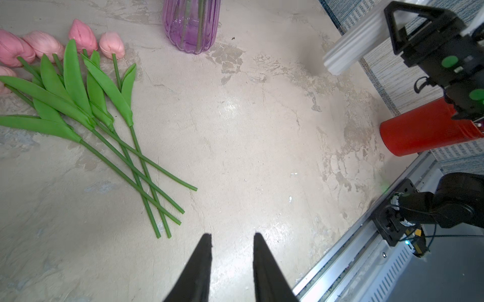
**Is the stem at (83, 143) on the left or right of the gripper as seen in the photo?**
left

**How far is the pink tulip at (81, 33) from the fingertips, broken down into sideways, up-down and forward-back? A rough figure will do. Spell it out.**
twenty-three centimetres left, twelve centimetres up, twenty-four centimetres forward

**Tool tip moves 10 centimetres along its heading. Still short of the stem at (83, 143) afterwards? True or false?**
true

